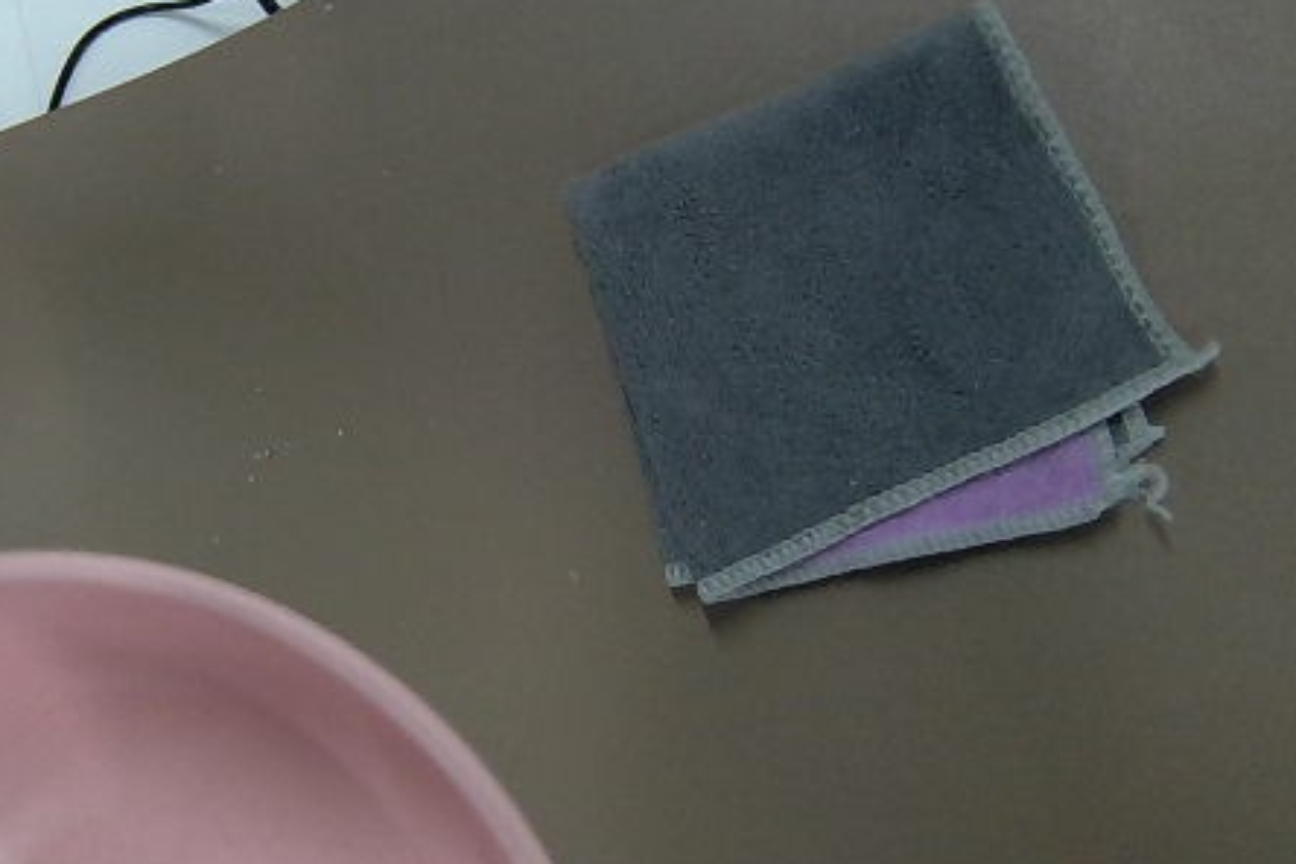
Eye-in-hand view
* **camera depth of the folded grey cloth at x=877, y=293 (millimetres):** 341
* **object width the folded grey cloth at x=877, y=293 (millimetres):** 129
